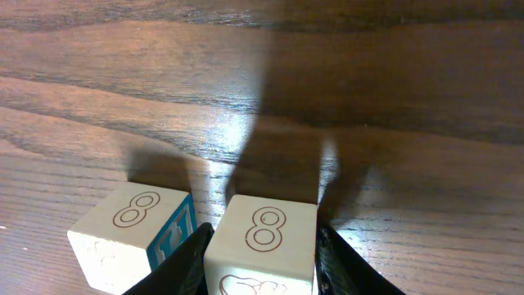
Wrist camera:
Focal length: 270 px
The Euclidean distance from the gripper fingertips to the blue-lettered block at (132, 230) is 43 mm.
